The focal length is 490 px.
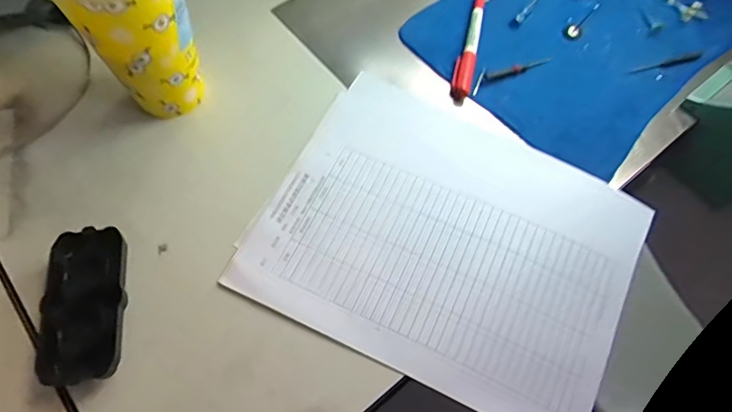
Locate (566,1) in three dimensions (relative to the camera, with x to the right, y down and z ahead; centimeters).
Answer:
(21.7, -22.2, 53.1)

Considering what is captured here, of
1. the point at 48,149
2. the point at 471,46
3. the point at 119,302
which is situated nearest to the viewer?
the point at 119,302

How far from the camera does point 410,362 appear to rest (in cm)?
36.1

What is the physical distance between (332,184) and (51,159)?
249 mm

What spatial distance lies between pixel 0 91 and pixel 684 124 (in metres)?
0.650

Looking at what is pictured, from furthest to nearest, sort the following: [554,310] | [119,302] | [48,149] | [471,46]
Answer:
1. [471,46]
2. [48,149]
3. [554,310]
4. [119,302]

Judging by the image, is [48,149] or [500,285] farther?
[48,149]

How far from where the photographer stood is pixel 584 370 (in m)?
0.379

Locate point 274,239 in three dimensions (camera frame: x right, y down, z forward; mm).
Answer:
(-75, 27, 400)

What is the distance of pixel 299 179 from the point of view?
428 millimetres

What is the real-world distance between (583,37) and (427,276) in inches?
12.23

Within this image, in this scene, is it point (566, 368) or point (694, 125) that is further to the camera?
point (694, 125)

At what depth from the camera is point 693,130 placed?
47.6 cm

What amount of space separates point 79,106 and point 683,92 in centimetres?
57.9

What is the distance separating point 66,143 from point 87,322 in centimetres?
18.2

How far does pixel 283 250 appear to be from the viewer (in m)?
0.396

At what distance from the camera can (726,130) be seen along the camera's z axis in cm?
45.9

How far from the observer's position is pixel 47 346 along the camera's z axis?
333 mm

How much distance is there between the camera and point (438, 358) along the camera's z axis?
1.191 feet

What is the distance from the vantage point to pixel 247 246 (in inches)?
15.41

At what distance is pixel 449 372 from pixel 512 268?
0.322 feet

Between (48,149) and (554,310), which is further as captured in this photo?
(48,149)

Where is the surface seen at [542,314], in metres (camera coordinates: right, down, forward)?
(0.139, 0.086, 0.388)
